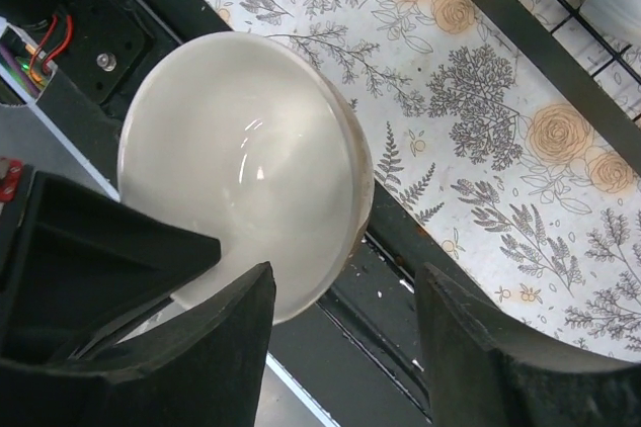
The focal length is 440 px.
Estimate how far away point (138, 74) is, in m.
0.339
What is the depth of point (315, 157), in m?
0.195
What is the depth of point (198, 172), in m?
0.207
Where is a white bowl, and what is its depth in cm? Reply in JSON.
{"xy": [244, 158], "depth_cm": 21.0}
